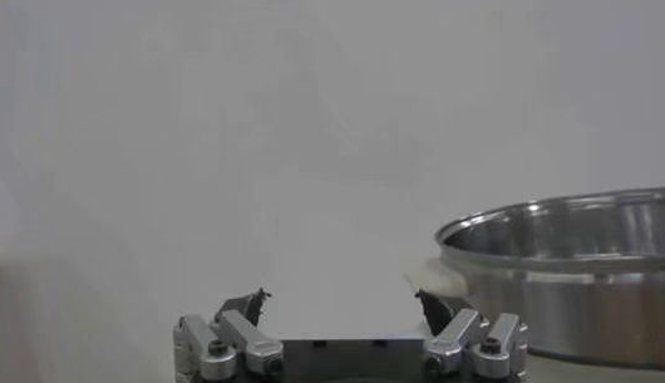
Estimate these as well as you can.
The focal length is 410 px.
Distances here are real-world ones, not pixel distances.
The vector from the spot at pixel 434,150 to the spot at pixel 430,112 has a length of 0.061 m.
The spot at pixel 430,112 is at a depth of 0.678 m.
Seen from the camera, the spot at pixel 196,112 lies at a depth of 0.622 m.
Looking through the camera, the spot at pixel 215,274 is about 0.648 m away.
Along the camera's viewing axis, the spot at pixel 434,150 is 0.686 m out.
